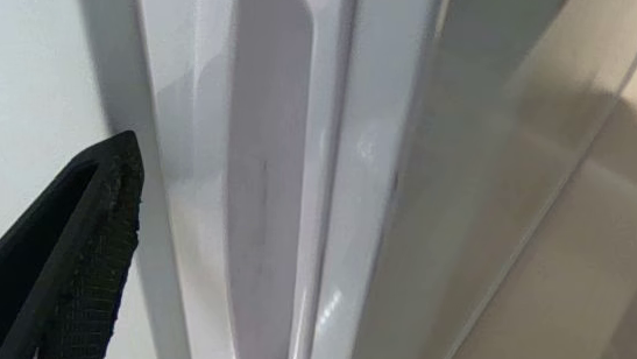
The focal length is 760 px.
The depth of point (x=601, y=197) is 453 millimetres.
The depth of point (x=618, y=136) is 486 millimetres.
The depth of point (x=193, y=129) is 128 millimetres.
The depth of point (x=193, y=136) is 130 millimetres.
The depth of point (x=207, y=82) is 120 millimetres.
The depth of point (x=574, y=251) is 426 millimetres.
